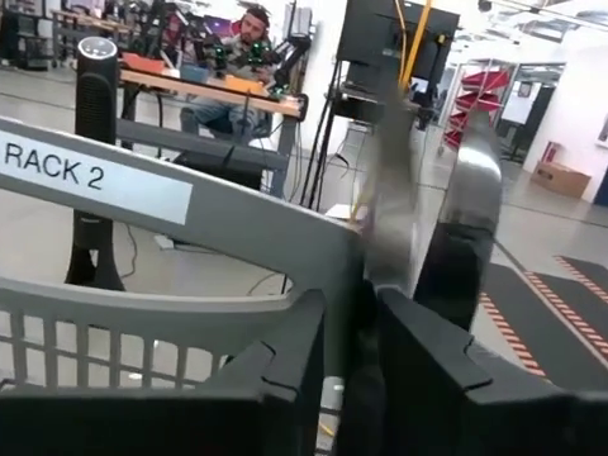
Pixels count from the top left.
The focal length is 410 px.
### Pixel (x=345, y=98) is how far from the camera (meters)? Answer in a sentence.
Measured from the camera, pixel (x=345, y=98) is 2.347 meters away.

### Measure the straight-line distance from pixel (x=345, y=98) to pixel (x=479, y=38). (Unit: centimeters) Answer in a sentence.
The distance from pixel (x=345, y=98) to pixel (x=479, y=38) is 414.0 centimeters.

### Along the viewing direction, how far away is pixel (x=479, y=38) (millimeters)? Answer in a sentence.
In this image, the depth of pixel (x=479, y=38) is roughly 5424 millimeters.

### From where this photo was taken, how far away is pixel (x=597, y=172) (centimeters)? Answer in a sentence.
The z-distance from the camera to pixel (x=597, y=172) is 525.6 centimeters.

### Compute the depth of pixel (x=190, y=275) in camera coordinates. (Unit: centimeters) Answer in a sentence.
Relative to the camera, pixel (x=190, y=275) sits at a depth of 202.1 centimeters.

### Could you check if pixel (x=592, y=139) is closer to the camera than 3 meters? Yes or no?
No

